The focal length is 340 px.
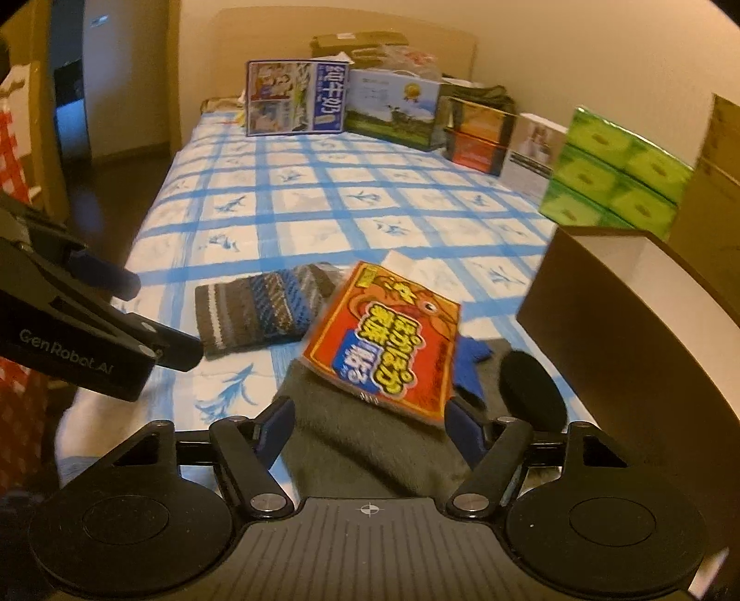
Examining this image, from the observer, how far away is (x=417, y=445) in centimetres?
20.3

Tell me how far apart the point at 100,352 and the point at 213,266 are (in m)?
0.305

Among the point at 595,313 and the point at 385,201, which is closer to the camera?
the point at 595,313

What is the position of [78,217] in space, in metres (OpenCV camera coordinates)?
(-1.687, -0.594, 1.425)

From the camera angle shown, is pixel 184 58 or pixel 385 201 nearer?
pixel 385 201

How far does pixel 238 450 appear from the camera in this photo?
0.076m

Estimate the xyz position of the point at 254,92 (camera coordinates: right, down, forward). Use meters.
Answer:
(-0.297, -0.592, 0.727)

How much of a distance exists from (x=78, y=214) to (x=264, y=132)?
158.7 centimetres

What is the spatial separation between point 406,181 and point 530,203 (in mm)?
281

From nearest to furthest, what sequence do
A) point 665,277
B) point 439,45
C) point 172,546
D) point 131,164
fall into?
1. point 172,546
2. point 665,277
3. point 439,45
4. point 131,164

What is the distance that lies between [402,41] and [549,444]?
169.5 centimetres

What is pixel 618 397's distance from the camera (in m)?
0.238

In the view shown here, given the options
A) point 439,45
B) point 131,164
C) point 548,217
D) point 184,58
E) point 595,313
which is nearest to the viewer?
point 595,313

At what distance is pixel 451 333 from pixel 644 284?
0.358 m

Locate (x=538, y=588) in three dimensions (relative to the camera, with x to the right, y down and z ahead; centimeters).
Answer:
(2.5, 3.9, 3.4)

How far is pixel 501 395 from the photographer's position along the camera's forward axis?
0.263m

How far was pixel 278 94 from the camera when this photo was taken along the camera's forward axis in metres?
0.754

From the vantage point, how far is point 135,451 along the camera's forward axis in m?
0.069

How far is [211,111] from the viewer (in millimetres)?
1134

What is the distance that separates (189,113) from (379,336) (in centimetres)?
169.1

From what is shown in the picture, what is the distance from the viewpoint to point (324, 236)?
1.417 ft

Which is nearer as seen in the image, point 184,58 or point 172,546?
point 172,546

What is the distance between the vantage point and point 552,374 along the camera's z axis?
0.985ft
